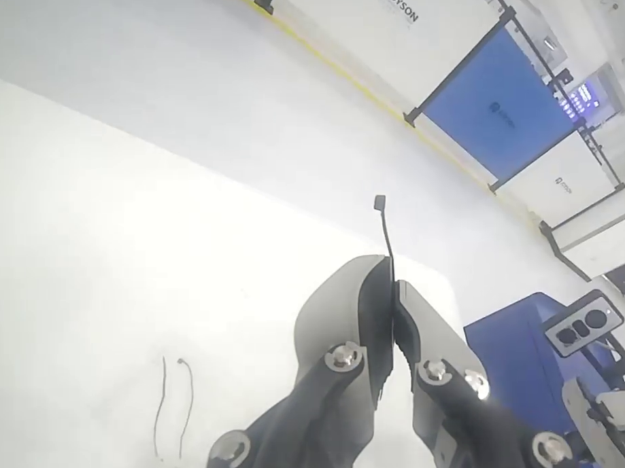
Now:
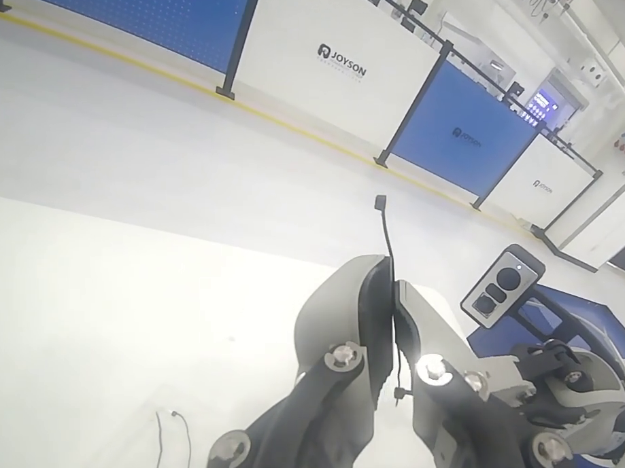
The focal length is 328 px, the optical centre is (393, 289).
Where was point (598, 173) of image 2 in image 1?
[621, 186]
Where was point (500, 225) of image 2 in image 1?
[513, 215]
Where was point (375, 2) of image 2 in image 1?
out of view
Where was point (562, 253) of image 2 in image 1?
[563, 256]
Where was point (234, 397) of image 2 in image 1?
[240, 353]
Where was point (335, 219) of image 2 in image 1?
[351, 170]
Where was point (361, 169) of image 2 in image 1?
[387, 123]
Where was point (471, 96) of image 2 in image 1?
[519, 72]
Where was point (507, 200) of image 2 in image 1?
[525, 190]
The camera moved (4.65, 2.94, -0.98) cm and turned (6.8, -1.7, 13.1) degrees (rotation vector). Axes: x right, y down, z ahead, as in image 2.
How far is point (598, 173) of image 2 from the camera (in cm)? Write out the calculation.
In image 1: (621, 186)
Lens distortion: too large to triangulate
Depth by eye ≈ 442.1 cm
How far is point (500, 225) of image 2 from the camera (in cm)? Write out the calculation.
In image 1: (513, 215)
Lens distortion: small
With the camera's turn undone = (513, 215) rotated by (-6.8, 1.7, -13.1) degrees = (506, 228)
Parallax in x = 506 - 500 = 6 px, too small to triangulate
Depth by eye ≈ 432.2 cm
